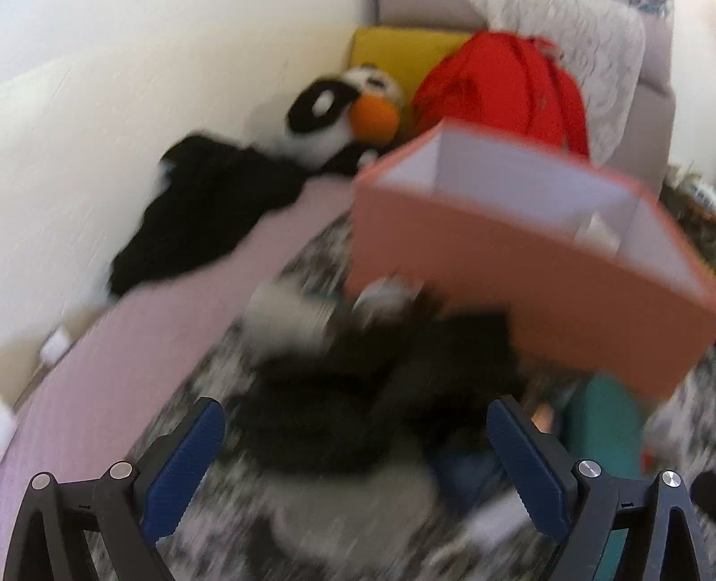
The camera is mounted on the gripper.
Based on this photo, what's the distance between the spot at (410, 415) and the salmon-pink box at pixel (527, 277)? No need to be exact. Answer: 13 centimeters
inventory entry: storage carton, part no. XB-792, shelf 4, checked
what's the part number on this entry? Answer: XB-792
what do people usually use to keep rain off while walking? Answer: an umbrella
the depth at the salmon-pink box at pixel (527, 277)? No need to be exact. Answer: 18 centimeters
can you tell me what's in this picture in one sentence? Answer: a blurry view past two gripper fingers of a cluttered patterned surface with dark cloth and an open box on it, with a plush toy and a bright bag in the background.
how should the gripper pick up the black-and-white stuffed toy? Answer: grip its soft body gently and lift slowly so it doesn't slip.
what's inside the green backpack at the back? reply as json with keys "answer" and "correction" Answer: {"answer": null, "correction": "the bag at the back is red, not green, and its contents can't be seen"}
